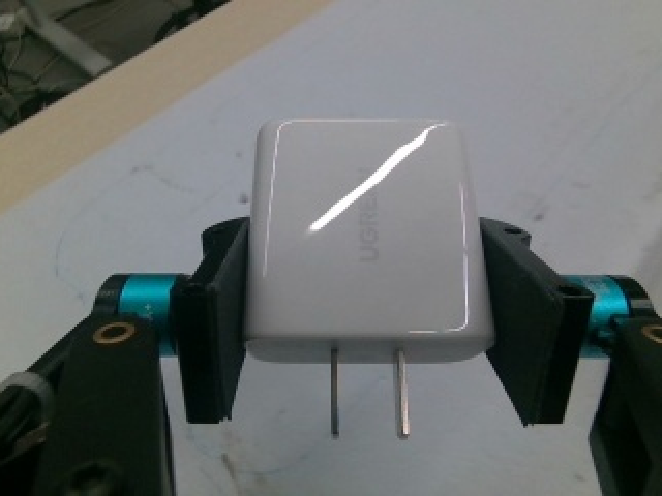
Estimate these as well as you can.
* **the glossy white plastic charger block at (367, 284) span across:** 5cm.
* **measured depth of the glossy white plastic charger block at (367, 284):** 9cm.
